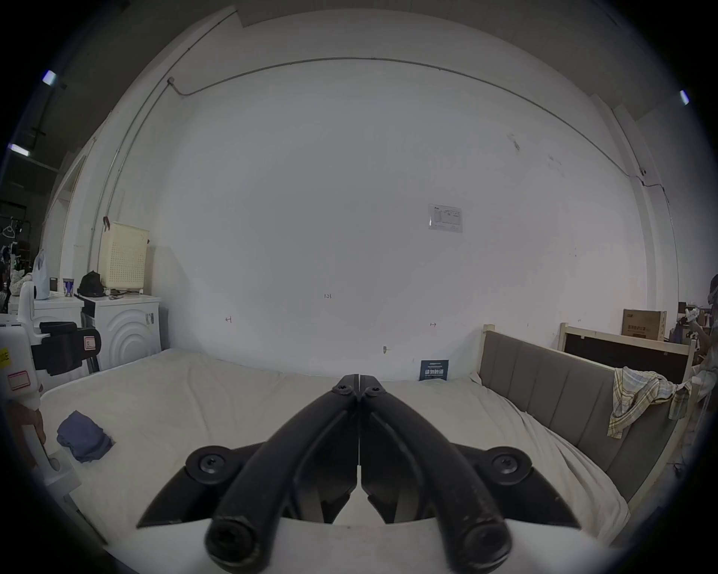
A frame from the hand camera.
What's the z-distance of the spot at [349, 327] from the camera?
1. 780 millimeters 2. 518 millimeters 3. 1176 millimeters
3.
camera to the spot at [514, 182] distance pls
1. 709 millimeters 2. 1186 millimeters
2.
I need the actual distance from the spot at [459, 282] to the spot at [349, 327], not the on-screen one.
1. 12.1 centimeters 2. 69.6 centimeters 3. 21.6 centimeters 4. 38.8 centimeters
2.
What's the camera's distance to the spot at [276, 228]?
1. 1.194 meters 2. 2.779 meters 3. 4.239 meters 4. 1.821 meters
1.
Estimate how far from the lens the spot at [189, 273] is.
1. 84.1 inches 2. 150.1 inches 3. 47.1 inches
3.
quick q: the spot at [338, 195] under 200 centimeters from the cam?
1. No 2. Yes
2.
